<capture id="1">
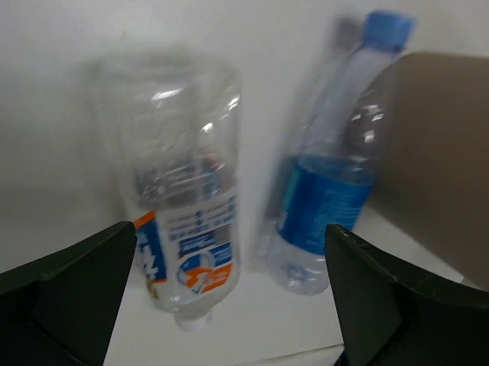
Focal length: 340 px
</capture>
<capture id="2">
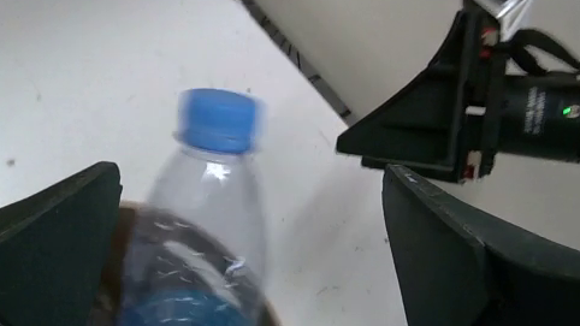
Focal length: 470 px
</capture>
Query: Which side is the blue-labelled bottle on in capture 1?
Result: right
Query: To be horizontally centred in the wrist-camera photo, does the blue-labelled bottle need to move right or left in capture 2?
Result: right
